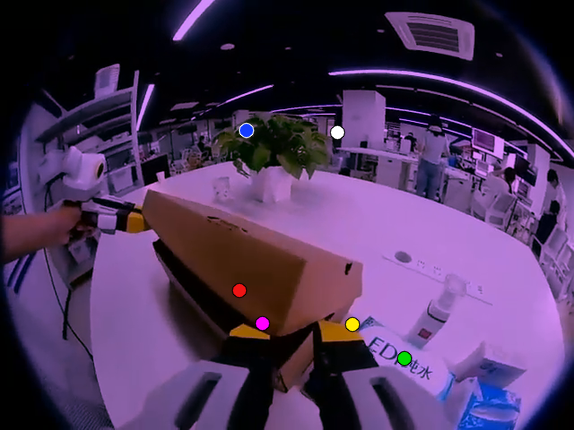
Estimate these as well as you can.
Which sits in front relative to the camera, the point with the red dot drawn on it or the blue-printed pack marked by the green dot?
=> the point with the red dot drawn on it
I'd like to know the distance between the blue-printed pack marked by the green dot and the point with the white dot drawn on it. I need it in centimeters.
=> 630.6 cm
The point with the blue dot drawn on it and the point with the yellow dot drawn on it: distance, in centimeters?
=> 48.1 cm
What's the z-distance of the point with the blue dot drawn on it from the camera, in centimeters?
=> 42.3 cm
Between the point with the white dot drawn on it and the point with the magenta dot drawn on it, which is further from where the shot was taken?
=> the point with the white dot drawn on it
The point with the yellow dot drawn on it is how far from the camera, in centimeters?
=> 23.5 cm
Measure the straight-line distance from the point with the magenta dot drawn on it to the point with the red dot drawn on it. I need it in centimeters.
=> 1.9 cm
